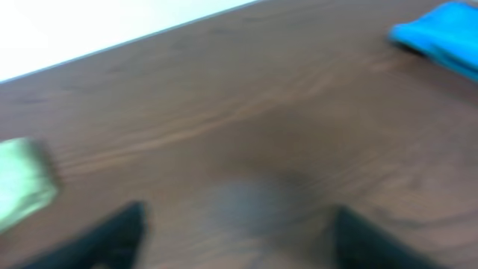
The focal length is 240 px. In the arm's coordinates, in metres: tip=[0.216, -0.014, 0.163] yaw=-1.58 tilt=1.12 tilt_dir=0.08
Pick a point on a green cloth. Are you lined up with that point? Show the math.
Green cloth: at (27, 187)
Where the gripper would land if it went straight down: below the picture
Gap right in the picture ~ -0.317 m
Gap up in the picture ~ 0.114 m
Picture right, in the arm's axes = (cos(yaw), sin(yaw)) = (cos(-1.58), sin(-1.58)) = (-0.009, -1.000)
Picture up, in the arm's axes = (-sin(yaw), cos(yaw)) = (1.000, -0.009)
Move = gap right * picture right + gap up * picture up = -0.317 * (-0.009, -1.000) + 0.114 * (1.000, -0.009) = (0.117, 0.316) m
Target = tip + move = (0.216, -0.014) + (0.117, 0.316) = (0.333, 0.302) m
Length of the move = sqrt(0.117**2 + 0.316**2) = 0.337 m
Lined up (within 0.02 m)? 0.337 >= 0.02, so no
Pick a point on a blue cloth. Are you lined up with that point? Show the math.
Blue cloth: at (441, 34)
Where the gripper would land if it went straight down: below the picture
Gap right in the picture ~ 0.273 m
Gap up in the picture ~ 0.302 m
Picture right, in the arm's axes = (cos(yaw), sin(yaw)) = (cos(-1.58), sin(-1.58)) = (-0.009, -1.000)
Picture up, in the arm's axes = (-sin(yaw), cos(yaw)) = (1.000, -0.009)
Move = gap right * picture right + gap up * picture up = 0.273 * (-0.009, -1.000) + 0.302 * (1.000, -0.009) = (0.300, -0.276) m
Target = tip + move = (0.216, -0.014) + (0.300, -0.276) = (0.516, -0.290) m
Length of the move = sqrt(0.300**2 + (-0.276)**2) = 0.408 m
Lined up (within 0.02 m)? 0.408 >= 0.02, so no
